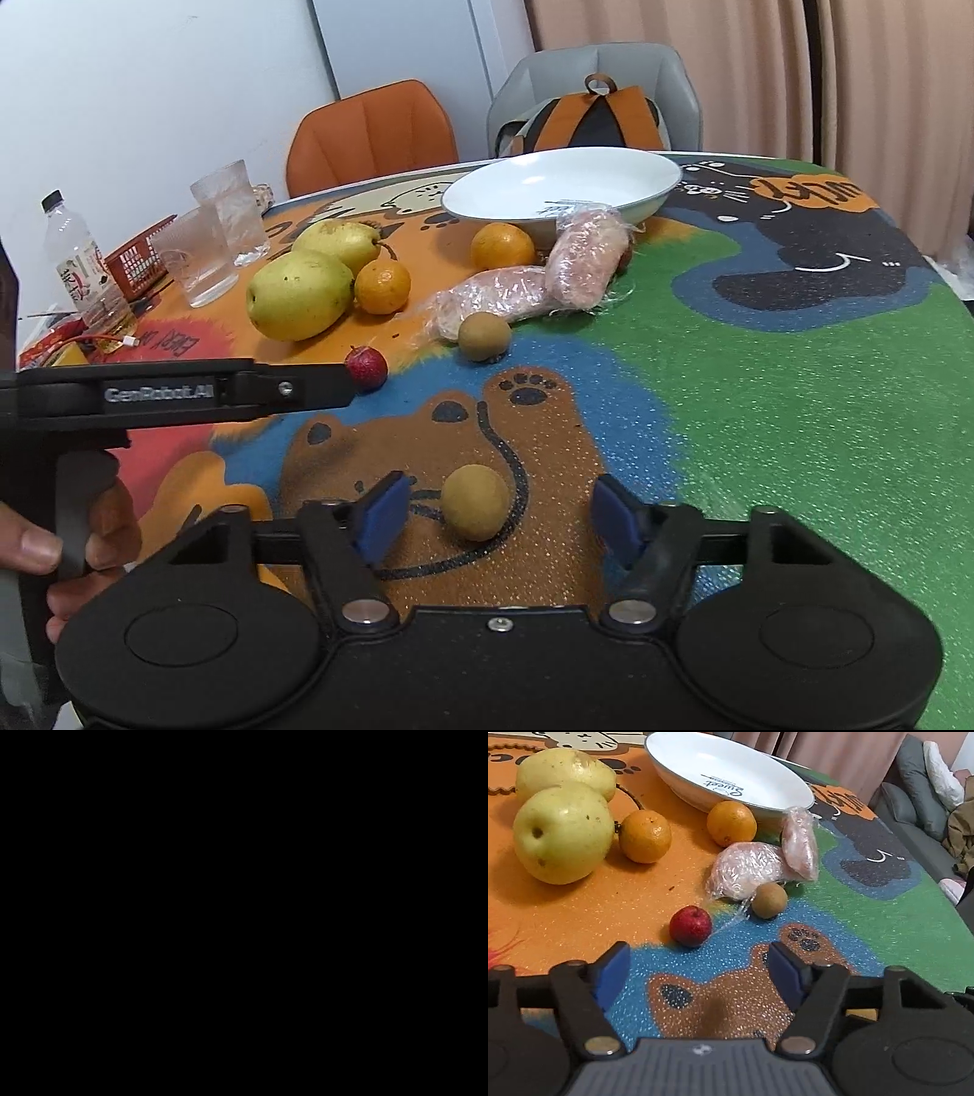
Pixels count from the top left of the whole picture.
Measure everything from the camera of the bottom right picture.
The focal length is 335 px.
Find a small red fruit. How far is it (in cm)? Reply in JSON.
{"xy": [690, 925], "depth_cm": 19.3}
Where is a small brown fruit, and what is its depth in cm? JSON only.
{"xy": [769, 898], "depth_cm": 23.3}
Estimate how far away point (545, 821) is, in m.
0.166
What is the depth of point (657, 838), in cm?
23.5
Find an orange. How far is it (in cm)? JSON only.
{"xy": [645, 836], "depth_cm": 23.0}
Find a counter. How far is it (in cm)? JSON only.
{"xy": [861, 919], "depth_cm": 28.2}
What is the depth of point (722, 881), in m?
0.239
